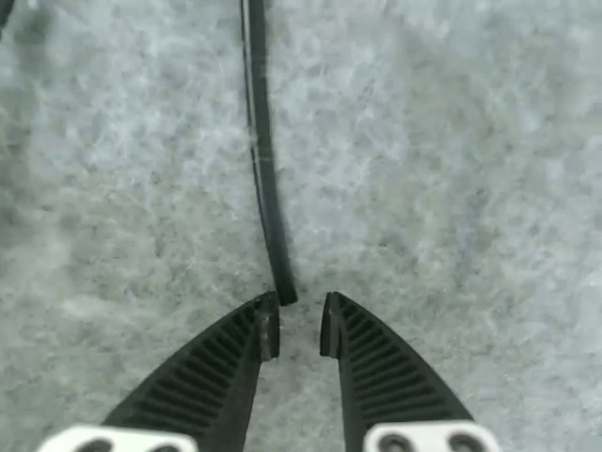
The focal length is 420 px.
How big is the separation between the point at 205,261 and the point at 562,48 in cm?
12.6

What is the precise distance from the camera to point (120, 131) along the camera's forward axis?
10.3 centimetres

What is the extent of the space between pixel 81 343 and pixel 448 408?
0.097m

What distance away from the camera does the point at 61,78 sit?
96 mm

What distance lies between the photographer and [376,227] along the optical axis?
133mm

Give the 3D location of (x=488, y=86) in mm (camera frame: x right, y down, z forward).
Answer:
(54, -42, 128)

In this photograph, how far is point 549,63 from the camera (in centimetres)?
13.2

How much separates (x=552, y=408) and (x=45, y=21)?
0.233m

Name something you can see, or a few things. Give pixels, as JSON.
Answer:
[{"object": "thin black cord", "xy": [264, 152]}]

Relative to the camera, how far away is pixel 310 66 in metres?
0.111

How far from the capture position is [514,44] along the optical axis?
0.126 metres

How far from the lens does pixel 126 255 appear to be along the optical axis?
0.114 metres

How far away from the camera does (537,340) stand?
17.3 cm

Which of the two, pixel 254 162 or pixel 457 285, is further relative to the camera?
pixel 457 285

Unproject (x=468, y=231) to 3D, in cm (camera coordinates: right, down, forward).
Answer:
(5.4, 0.2, 14.4)

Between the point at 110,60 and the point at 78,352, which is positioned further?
the point at 78,352

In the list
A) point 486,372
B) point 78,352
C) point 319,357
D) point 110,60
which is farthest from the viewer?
point 486,372

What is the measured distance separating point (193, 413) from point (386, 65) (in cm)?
9.7
